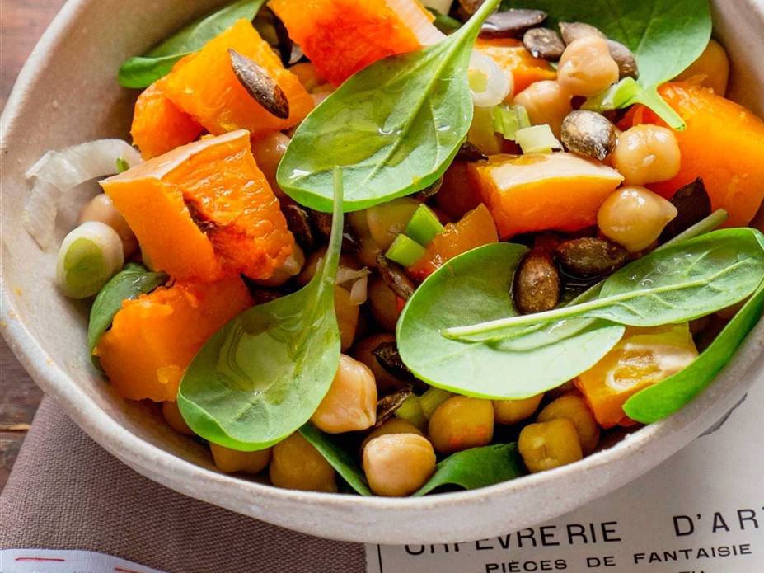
* **range to the chickpea at (634, 217):** 258 mm
* **Distance (the sliced spring onion at (88, 259), the pumpkin seed at (259, 85)):** 38 mm
* **viewer distance to point (222, 13):** 286 mm
* **real distance the pumpkin salad at (422, 212) to the orange squash chunk at (204, 210):** 33 mm
* **real distance the chickpea at (634, 217) to point (222, 13):** 80 mm
* **range to the pumpkin salad:** 262 mm
* **point (93, 104) to point (377, 306) dist:** 58 mm
* **lens-to-sliced spring onion at (88, 259) distance:** 264 mm
